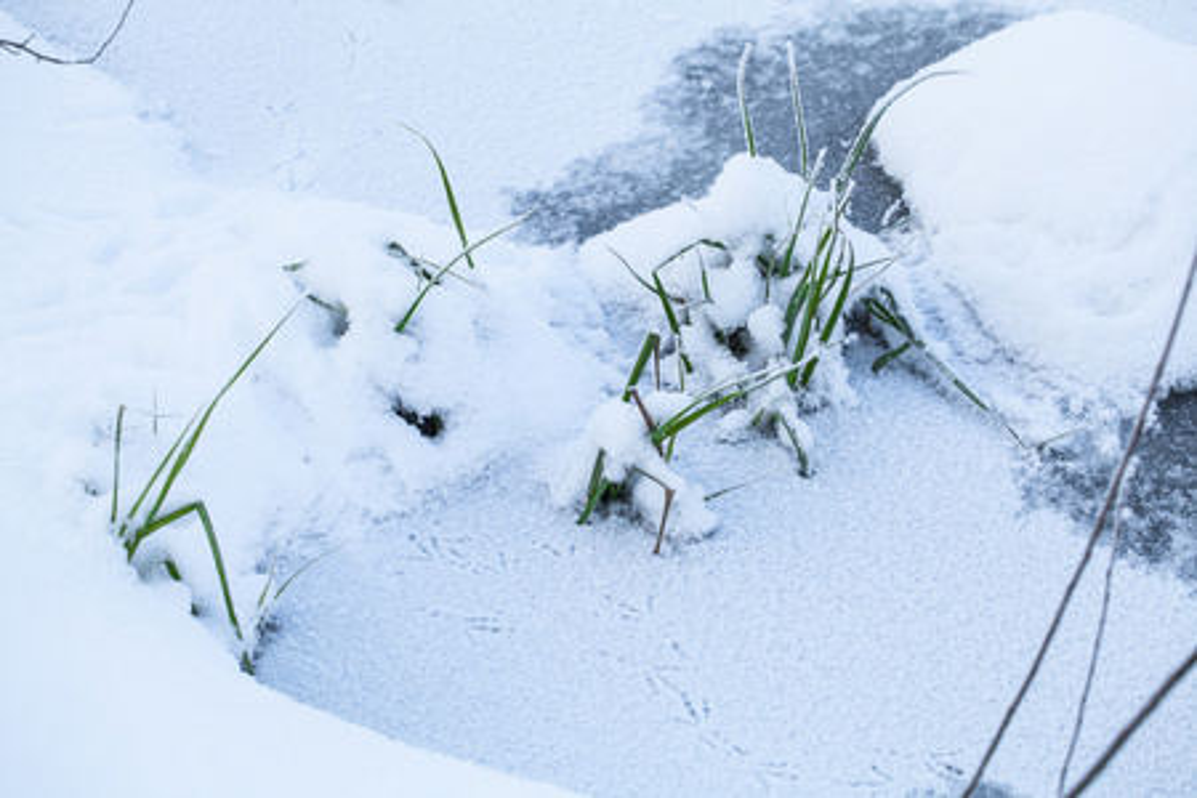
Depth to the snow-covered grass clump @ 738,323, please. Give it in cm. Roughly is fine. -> 168 cm
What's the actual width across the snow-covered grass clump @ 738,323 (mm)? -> 458 mm
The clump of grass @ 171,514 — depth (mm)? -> 1306 mm
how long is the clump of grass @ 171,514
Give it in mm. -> 315 mm
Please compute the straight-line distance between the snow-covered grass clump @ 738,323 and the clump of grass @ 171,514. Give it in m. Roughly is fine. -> 0.67 m
